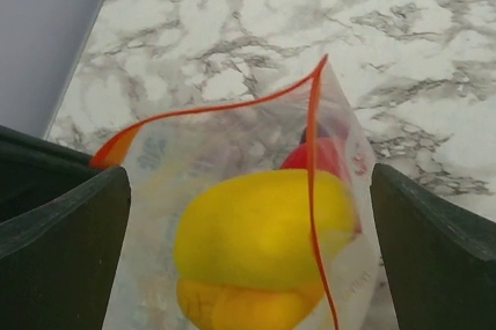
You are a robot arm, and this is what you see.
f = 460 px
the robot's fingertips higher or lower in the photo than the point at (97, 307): higher
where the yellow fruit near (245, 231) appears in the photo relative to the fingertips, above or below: below
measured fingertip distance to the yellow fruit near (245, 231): 11 cm
